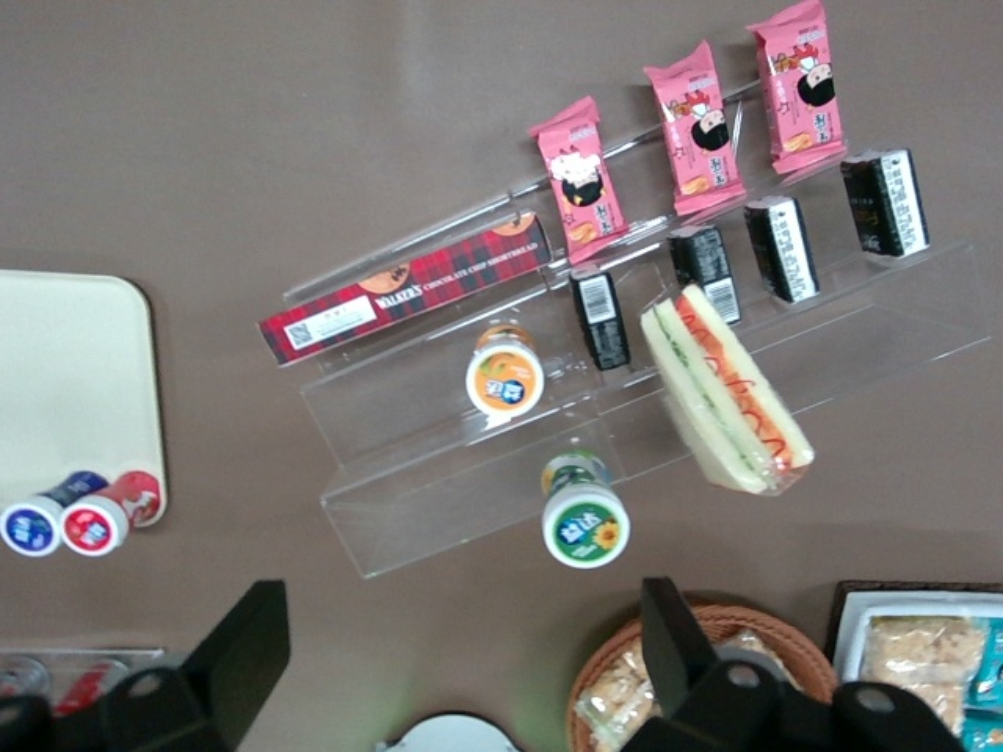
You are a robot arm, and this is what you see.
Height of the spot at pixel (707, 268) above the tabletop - 143 millimetres
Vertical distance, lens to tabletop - 586 millimetres
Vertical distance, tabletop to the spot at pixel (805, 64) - 65 millimetres
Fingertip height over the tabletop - 450 millimetres
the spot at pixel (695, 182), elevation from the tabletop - 62 millimetres
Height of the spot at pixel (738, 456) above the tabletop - 241 millimetres
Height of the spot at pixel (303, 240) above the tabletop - 0 millimetres
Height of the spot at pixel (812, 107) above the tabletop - 64 millimetres
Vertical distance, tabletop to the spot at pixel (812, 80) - 65 millimetres
